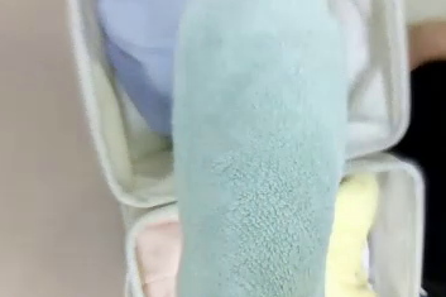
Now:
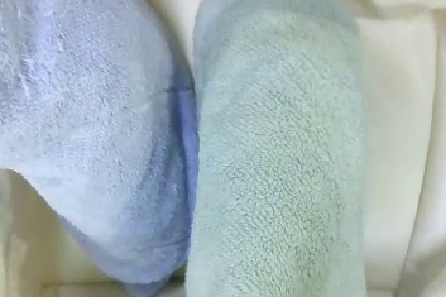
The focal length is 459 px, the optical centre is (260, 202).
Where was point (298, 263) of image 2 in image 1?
moved
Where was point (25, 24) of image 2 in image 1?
out of view
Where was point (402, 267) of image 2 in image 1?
hidden
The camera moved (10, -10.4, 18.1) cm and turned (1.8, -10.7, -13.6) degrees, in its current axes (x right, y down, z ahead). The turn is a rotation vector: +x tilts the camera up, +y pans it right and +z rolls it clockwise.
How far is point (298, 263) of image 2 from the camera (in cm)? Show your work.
Match in image 1: it moved, so can't triangulate
Estimated depth ≈ 13.5 cm
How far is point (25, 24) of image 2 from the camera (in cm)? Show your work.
Match in image 1: out of view, so can't triangulate
Estimated depth ≈ 12.0 cm
